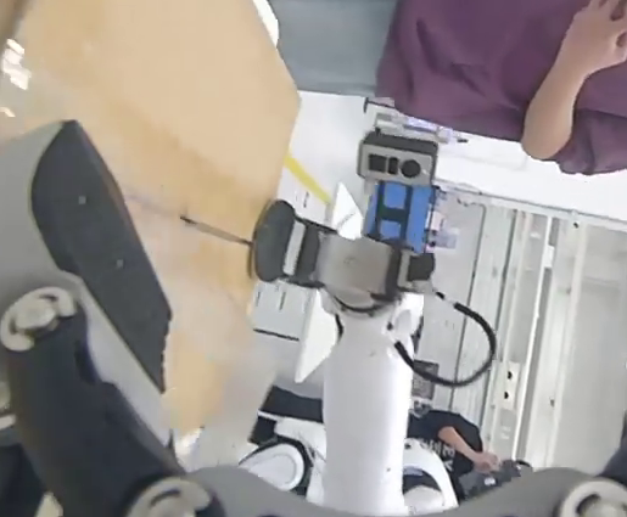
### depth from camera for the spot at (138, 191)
9.3 in or so.

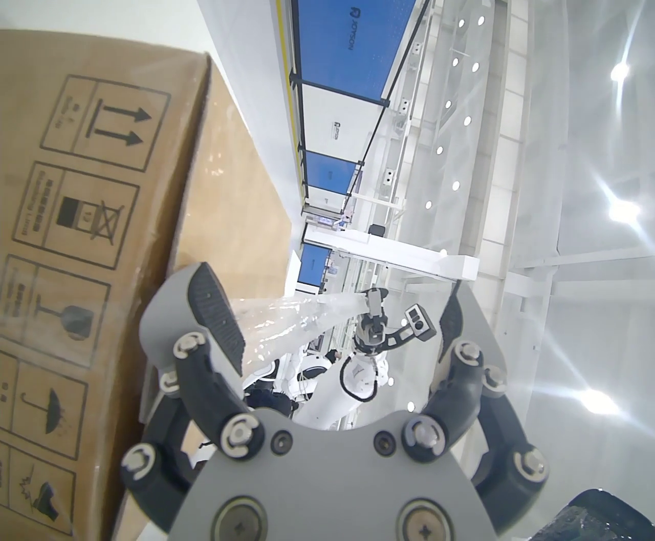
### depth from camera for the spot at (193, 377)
2.7 in or so.

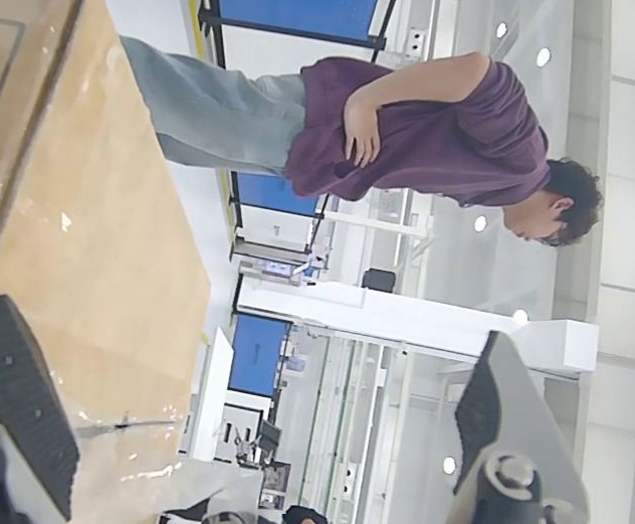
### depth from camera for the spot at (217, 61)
136.3 in or so.

